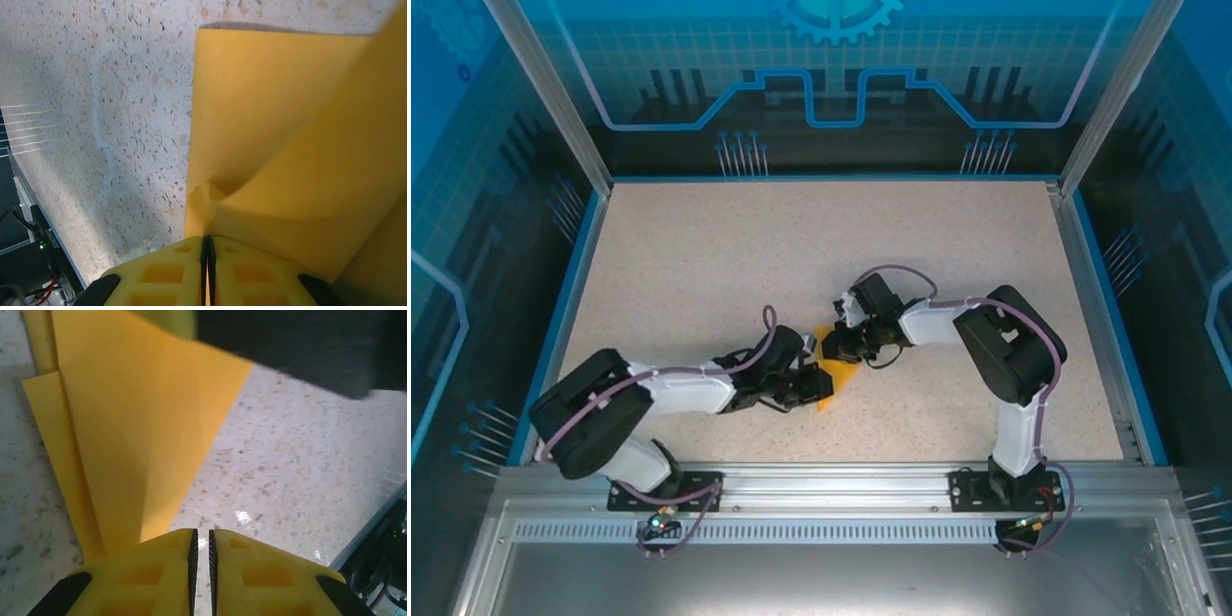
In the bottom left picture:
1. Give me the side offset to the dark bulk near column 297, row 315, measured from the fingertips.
right by 0.6in
